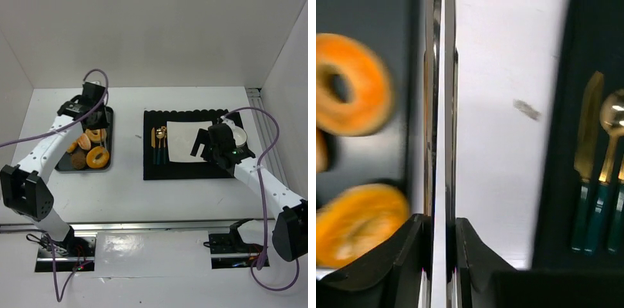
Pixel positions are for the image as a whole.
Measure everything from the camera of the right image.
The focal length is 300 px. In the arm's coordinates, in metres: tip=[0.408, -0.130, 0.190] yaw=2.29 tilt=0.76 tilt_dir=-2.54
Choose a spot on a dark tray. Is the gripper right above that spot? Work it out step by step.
Dark tray: pixel (389, 46)
Going straight down, the gripper lands at: (427, 182)
Offset right in the image ~ -0.038 m
Offset up in the image ~ 0.134 m
Image right, in the arm's axes = (cos(yaw), sin(yaw)) = (cos(2.29), sin(2.29)) = (-0.659, 0.752)
Image up, in the arm's axes = (-sin(yaw), cos(yaw)) = (-0.752, -0.659)
Move = offset right * image right + offset up * image up = -0.038 * (-0.659, 0.752) + 0.134 * (-0.752, -0.659) = (-0.076, -0.117) m
New position = tip + move = (0.408, -0.130) + (-0.076, -0.117) = (0.332, -0.247) m
Distance to move = sqrt((-0.076)**2 + (-0.117)**2) = 0.140 m
Lined up (within 0.02 m)? 0.140 >= 0.02, so no
